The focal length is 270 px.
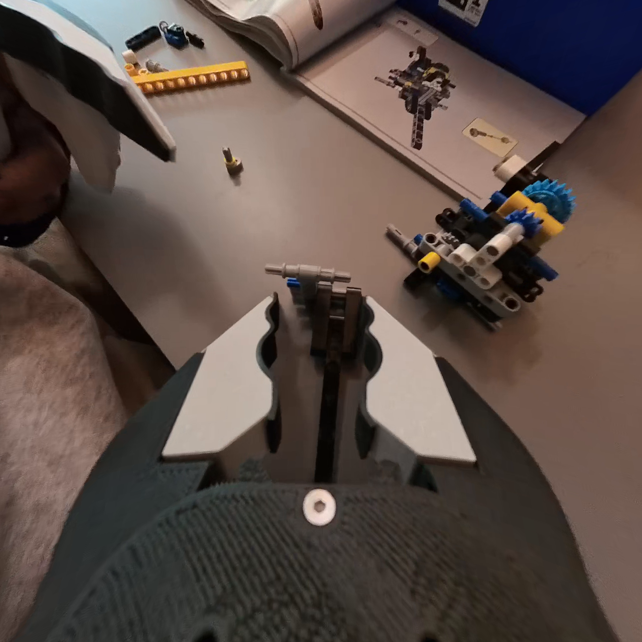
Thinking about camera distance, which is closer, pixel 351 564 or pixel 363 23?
pixel 351 564

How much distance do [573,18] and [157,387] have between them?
344 mm

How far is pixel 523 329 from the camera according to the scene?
0.510 feet

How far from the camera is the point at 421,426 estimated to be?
0.226ft

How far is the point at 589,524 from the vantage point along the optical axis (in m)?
0.126

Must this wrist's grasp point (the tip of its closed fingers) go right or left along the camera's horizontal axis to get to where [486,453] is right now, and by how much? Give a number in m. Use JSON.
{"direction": "right", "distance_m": 0.039}

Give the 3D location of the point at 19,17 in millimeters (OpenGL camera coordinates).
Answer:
(-109, 109, -97)

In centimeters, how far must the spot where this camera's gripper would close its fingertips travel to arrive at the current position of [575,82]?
24.5

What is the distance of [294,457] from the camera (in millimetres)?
133

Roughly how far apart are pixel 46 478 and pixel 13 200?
0.451 feet

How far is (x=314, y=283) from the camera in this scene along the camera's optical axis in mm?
127

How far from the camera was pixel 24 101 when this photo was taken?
5.32 inches

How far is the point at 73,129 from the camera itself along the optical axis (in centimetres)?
12.2

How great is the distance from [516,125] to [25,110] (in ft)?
0.992

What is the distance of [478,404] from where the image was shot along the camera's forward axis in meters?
0.075

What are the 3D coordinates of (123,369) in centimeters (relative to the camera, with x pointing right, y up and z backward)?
(-10.9, -2.7, -14.8)

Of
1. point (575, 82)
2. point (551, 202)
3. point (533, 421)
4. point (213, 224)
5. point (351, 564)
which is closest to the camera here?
point (351, 564)

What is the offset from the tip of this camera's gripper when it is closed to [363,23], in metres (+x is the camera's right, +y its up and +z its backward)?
(0.037, 0.239, -0.077)

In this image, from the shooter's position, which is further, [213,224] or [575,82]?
[575,82]

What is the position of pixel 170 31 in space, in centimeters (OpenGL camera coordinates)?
(-12.1, 23.3, -21.7)

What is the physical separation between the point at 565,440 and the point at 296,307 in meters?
0.157

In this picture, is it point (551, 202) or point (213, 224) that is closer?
point (551, 202)

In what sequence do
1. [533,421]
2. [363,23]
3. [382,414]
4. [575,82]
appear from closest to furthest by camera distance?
[382,414]
[533,421]
[575,82]
[363,23]

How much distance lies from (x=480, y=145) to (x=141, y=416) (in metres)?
0.252

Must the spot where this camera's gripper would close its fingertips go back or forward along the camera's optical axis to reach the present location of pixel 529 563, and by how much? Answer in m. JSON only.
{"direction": "back", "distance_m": 0.106}

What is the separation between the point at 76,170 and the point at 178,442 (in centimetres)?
22.3

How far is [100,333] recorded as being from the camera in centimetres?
15.3
